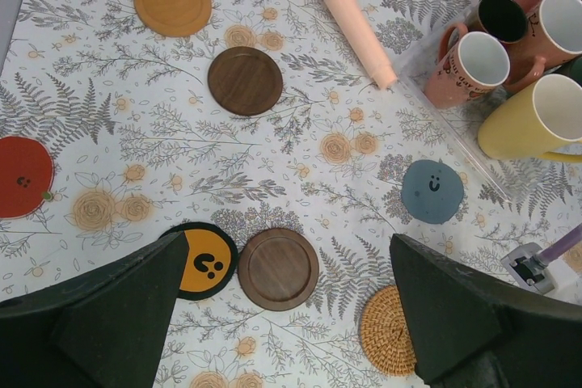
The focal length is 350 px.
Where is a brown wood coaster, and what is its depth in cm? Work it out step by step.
Position in the image: (277, 263)
Endpoints: (278, 229), (278, 310)
Size in the image = 310 - 229 = 81 px
Real size ≈ 8.8 cm
Depth = focal length · real size / size in the image = 350 · 8.8 / 81 = 38.0 cm
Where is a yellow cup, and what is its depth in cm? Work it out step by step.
Position in the image: (554, 117)
Endpoints: (538, 157), (543, 77)
Size in the image = √((543 - 538)² + (157 - 77)²) = 80 px
Real size ≈ 9.3 cm
Depth = focal length · real size / size in the image = 350 · 9.3 / 80 = 40.7 cm
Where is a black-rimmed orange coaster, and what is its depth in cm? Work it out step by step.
Position in the image: (213, 254)
Endpoints: (193, 222), (214, 294)
Size in the image = √((214 - 193)² + (294 - 222)²) = 75 px
Real size ≈ 8.0 cm
Depth = focal length · real size / size in the image = 350 · 8.0 / 75 = 37.3 cm
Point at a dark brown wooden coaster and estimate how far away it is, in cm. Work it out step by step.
Position in the image: (244, 74)
Endpoints: (219, 54), (271, 106)
Size in the image = √((271 - 219)² + (106 - 54)²) = 74 px
Real size ≈ 8.9 cm
Depth = focal length · real size / size in the image = 350 · 8.9 / 74 = 42.1 cm
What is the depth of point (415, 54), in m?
0.480
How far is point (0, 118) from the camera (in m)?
0.360
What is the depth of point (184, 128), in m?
0.397
